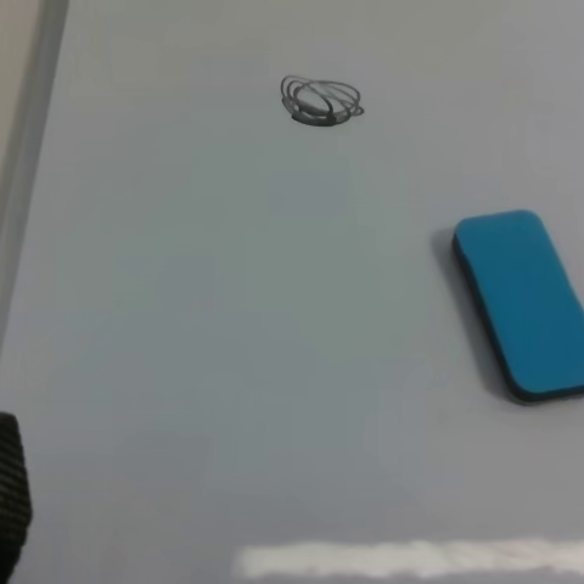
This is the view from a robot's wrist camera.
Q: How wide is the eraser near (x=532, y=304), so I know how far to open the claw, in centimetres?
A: 6
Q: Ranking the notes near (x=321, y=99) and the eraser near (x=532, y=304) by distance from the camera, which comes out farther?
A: notes
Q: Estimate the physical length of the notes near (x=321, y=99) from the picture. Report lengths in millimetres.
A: 64
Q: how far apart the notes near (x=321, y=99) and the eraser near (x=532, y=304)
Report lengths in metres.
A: 0.23
